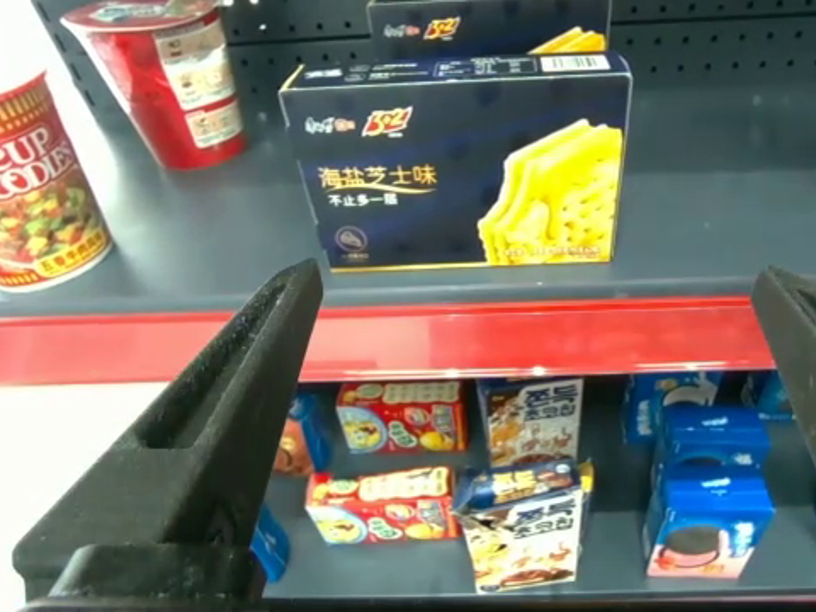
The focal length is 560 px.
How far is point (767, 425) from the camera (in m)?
0.70
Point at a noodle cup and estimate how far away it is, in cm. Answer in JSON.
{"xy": [19, 170], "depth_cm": 29.8}
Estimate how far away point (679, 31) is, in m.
0.47
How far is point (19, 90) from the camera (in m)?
0.29
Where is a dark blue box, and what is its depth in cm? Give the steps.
Location: (458, 162)
Endpoints: (298, 167), (623, 157)
Size in pixels = sqrt((623 - 298)**2 + (167 - 157)**2) = 325 px
True size ~ 15.7 cm
Depth = focal length * true size / size in pixels = 560 * 15.7 / 325 = 27.1 cm
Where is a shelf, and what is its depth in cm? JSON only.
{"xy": [765, 230], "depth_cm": 33.0}
